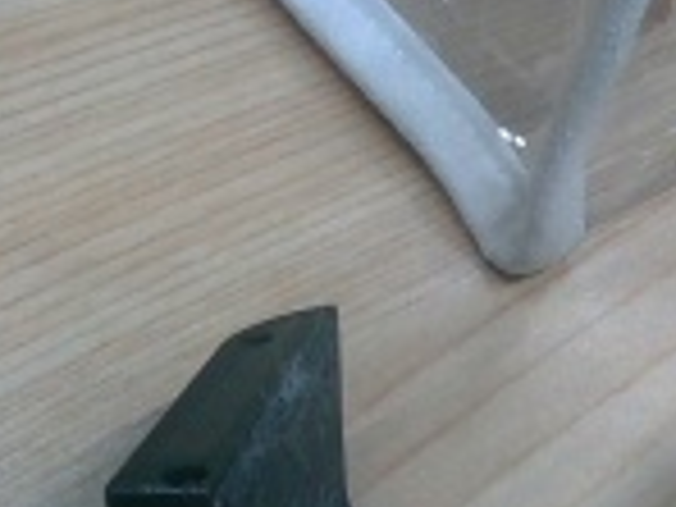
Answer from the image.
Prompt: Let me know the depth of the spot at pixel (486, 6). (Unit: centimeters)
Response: The camera is 15.5 cm from the spot at pixel (486, 6).

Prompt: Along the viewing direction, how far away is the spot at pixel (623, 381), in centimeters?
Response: I'd say 11.7 cm.

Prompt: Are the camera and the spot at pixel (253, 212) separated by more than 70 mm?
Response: Yes.

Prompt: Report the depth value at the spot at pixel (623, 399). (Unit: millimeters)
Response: It's 116 mm away.

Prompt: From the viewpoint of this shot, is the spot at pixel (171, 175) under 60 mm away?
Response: No.

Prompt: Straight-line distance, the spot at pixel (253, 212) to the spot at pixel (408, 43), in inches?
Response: Roughly 1.3 in in a straight line.

